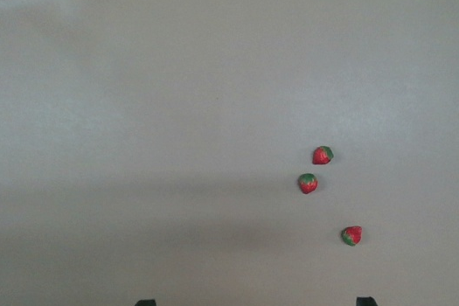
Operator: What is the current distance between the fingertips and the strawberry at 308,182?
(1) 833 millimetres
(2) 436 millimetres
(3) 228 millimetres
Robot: 2
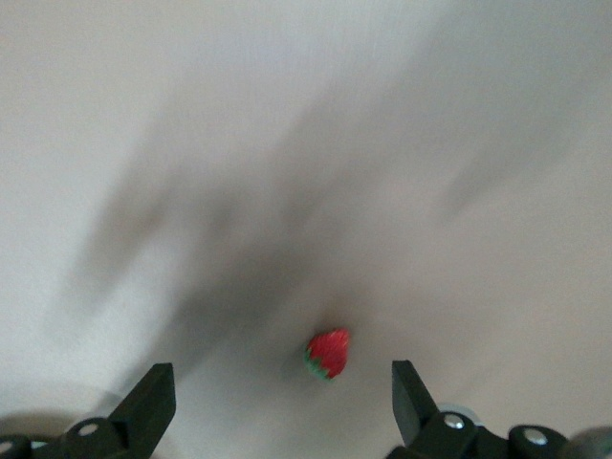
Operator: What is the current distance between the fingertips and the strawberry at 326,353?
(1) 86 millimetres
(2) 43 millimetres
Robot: 1
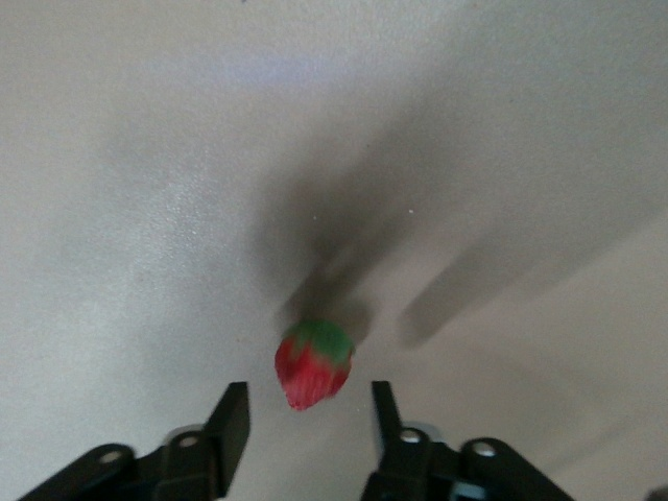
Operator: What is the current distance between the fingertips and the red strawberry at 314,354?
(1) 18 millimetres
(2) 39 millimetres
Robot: 1
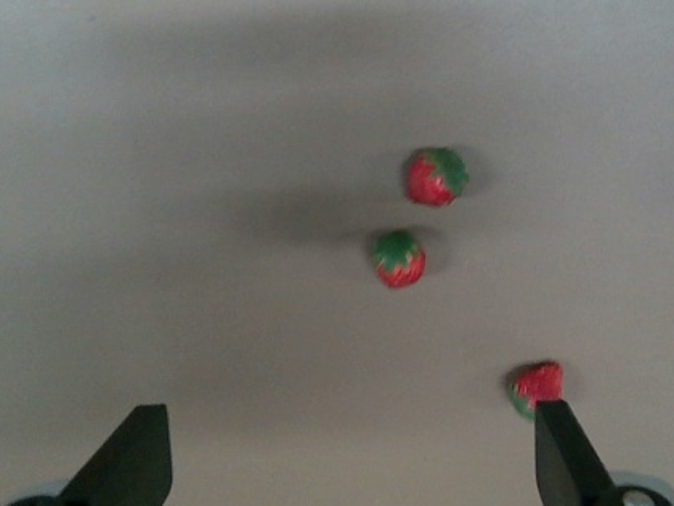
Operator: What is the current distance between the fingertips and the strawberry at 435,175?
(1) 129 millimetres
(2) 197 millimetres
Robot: 2
